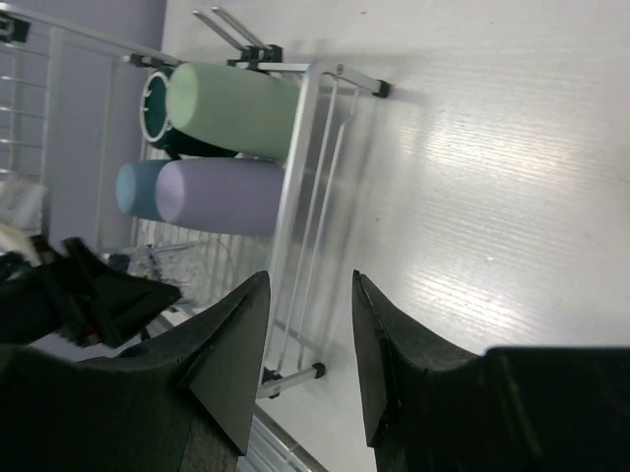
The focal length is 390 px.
Straight-line distance, gripper fingertips to the silver dish rack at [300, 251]? (in mm) A rough figure will do.

roughly 289 mm

